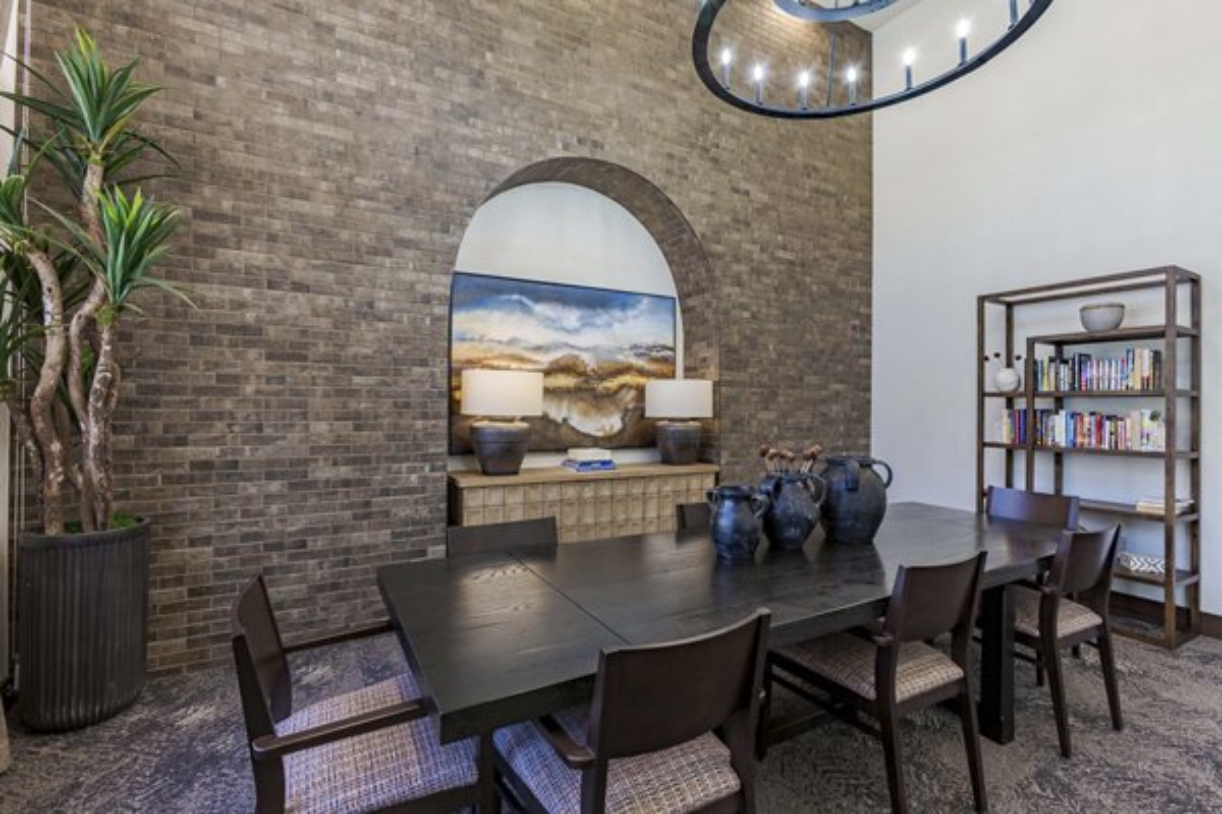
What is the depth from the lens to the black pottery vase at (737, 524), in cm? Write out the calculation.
Edge pixels: (736, 484), (736, 564)
Physical span parallel to the image plane: about 27.9 cm
Span in the image = 564 - 484 = 80 px
Focal length: about 590 px
Distance = focal length * physical span / span in the image = 590 * 27.9 / 80 = 205.8 cm
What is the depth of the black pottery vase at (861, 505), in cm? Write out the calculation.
Edge pixels: (856, 454), (856, 545)
Physical span parallel to the image plane: about 36.0 cm
Span in the image = 545 - 454 = 91 px
Distance = focal length * physical span / span in the image = 590 * 36.0 / 91 = 233.4 cm
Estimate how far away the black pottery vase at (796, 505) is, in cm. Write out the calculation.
Edge pixels: (792, 470), (792, 550)
Physical span parallel to the image plane: about 30.3 cm
Span in the image = 550 - 470 = 80 px
Distance = focal length * physical span / span in the image = 590 * 30.3 / 80 = 223.5 cm
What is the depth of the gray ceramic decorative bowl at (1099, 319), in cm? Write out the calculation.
Edge pixels: (1079, 319), (1124, 315)
Physical span parallel to the image plane: about 27.4 cm
Span in the image = sqrt((1124 - 1079)^2 + (319 - 315)^2) = 45 px
Distance = focal length * physical span / span in the image = 590 * 27.4 / 45 = 359.2 cm
